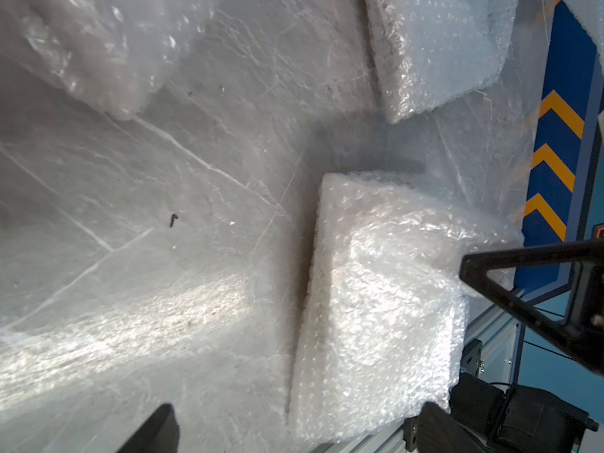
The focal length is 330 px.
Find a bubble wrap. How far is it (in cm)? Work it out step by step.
Pixel: (385, 319)
Edge pixels: (390, 422), (424, 192)
Span in the image = √((424 - 390)² + (422 - 192)²) = 232 px
Actual span ≈ 16.9 cm
Depth = focal length × actual span / span in the image = 330 × 16.9 / 232 = 24.0 cm
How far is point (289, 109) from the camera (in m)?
0.213
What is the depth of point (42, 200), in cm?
13.8
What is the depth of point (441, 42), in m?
0.236
